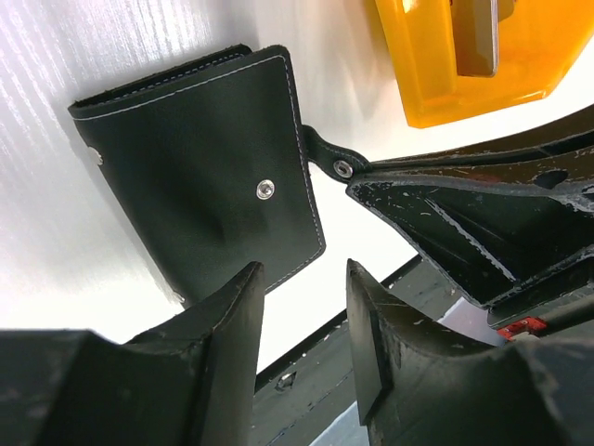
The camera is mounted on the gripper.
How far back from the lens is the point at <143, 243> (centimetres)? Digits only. 15
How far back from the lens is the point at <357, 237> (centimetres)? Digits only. 26
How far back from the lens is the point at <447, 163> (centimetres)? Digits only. 15
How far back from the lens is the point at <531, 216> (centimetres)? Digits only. 13
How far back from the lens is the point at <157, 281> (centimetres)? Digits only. 16
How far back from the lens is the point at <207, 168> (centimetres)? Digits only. 14
